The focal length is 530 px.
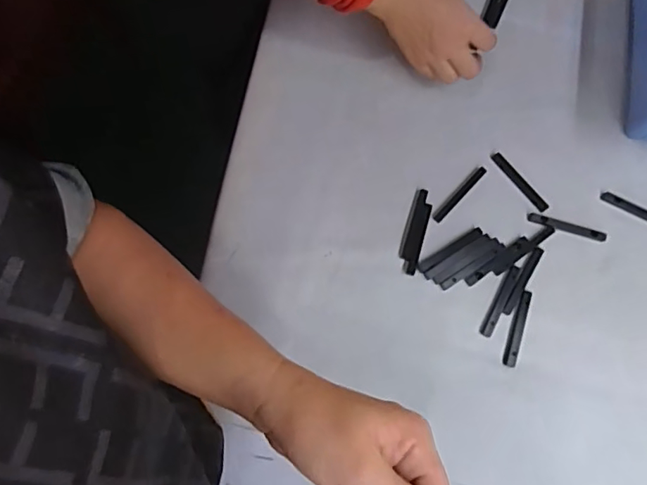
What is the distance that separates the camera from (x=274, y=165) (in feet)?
1.794

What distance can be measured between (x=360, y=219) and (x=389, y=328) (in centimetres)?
11.3

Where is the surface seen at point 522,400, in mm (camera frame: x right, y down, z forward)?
(187, 149, 508)

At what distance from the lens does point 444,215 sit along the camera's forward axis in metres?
0.548

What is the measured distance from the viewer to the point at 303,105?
22.18 inches

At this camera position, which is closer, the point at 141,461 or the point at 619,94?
the point at 141,461

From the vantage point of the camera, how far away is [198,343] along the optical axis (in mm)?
305

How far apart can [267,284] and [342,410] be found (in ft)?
0.882

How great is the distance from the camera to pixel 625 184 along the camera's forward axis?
564 mm

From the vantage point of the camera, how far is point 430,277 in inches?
20.83

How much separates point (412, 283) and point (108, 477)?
352 millimetres

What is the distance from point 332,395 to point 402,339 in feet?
0.850

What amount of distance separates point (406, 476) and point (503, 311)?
0.968 feet

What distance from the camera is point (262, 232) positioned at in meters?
0.535

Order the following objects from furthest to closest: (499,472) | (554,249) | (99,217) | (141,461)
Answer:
(554,249) → (499,472) → (99,217) → (141,461)

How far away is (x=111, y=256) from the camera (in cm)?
32.6

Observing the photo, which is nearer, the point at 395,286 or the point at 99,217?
the point at 99,217

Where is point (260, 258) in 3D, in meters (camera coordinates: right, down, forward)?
(-0.064, 0.016, 0.531)

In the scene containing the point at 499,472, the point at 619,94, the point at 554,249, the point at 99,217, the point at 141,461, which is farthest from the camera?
the point at 619,94

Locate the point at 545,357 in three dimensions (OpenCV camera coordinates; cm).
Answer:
(21.3, 11.0, 51.9)

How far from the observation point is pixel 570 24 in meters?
0.617

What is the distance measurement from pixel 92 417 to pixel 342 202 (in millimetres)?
358

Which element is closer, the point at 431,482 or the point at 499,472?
the point at 431,482
